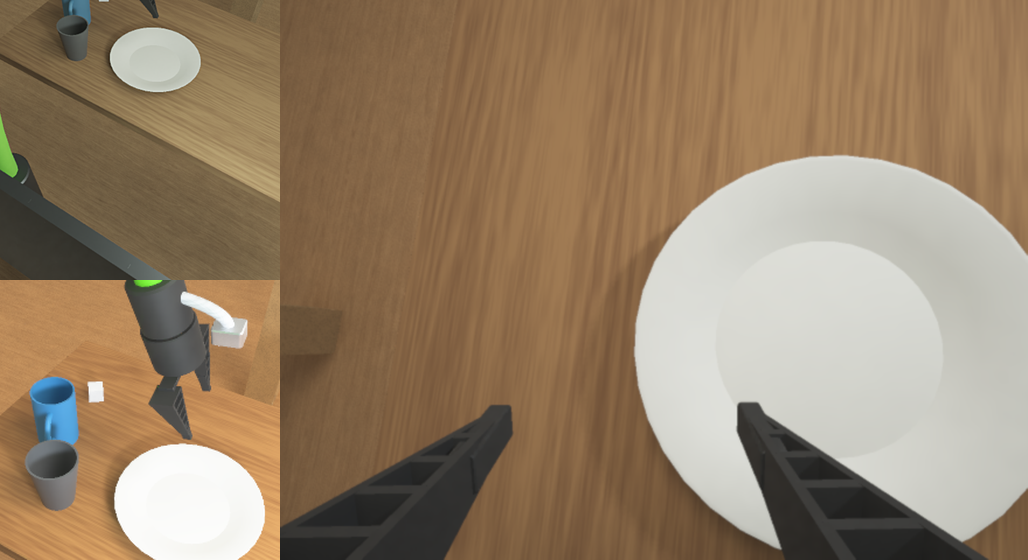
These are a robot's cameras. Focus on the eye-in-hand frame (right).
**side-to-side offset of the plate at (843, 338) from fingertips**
Estimate: 12.9 cm to the right.

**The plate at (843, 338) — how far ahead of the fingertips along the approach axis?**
The plate at (843, 338): 8.9 cm.

